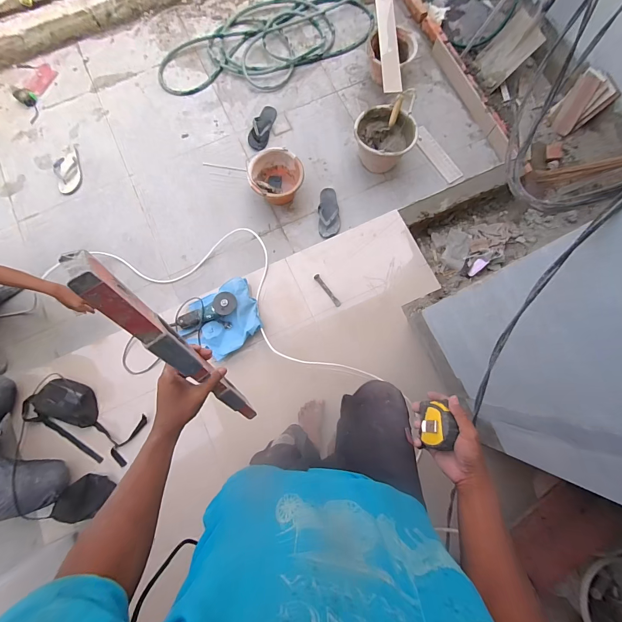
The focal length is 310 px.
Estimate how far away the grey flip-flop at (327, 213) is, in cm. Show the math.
Edge pixels: (327, 187), (329, 238)
Actual size ≈ 24.4 cm
Size in pixels = √((329 − 327)² + (238 − 187)²) = 51 px
Distance = focal length × actual size / size in pixels = 310 × 24.4 / 51 = 148.3 cm
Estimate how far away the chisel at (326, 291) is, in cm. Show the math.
Edge pixels: (314, 274), (339, 306)
Actual size ≈ 17.7 cm
Size in pixels = √((339 − 314)² + (306 − 274)²) = 41 px
Distance = focal length × actual size / size in pixels = 310 × 17.7 / 41 = 133.8 cm
